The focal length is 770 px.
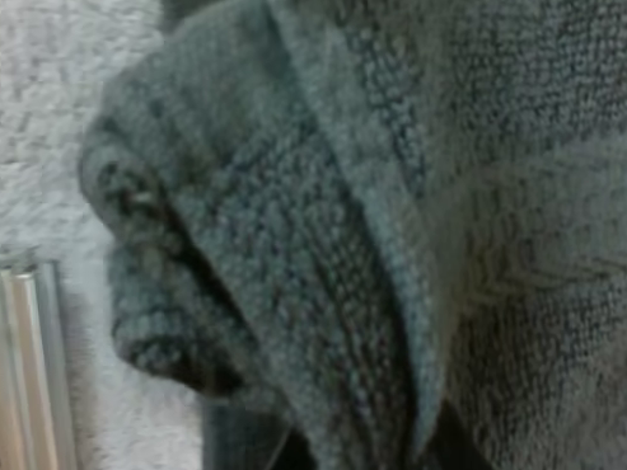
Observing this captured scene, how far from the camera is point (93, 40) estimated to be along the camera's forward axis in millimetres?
190

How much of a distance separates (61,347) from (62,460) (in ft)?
0.12

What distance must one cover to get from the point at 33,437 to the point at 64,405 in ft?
0.04

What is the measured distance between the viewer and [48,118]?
0.20 metres

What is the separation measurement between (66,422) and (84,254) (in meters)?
0.05

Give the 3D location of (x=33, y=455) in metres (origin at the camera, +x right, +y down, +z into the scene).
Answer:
(-0.078, 0.062, 0.222)

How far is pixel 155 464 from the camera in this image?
0.23 meters

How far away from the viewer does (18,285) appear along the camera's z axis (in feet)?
0.68

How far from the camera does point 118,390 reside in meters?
0.22

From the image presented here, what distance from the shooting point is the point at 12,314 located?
0.687 ft

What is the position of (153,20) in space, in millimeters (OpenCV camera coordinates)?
(-38, -51, 189)

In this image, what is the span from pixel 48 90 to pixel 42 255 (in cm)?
4.4

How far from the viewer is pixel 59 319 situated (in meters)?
0.21

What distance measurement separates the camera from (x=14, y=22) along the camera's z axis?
0.620 ft

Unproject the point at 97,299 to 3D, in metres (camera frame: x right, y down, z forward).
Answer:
(-0.058, 0.017, 0.213)

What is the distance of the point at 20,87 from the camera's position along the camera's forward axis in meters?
0.19

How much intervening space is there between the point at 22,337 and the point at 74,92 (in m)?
0.07
